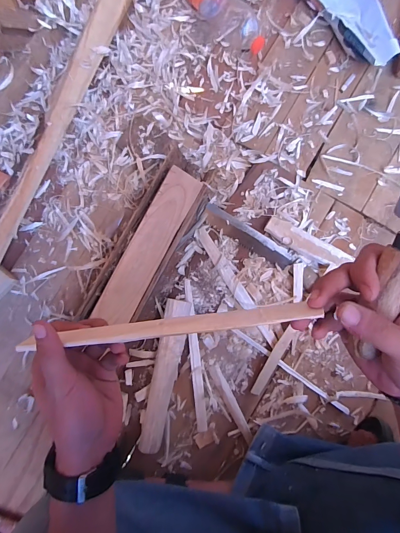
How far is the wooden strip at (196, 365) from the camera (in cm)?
54.2
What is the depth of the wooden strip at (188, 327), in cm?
24.3
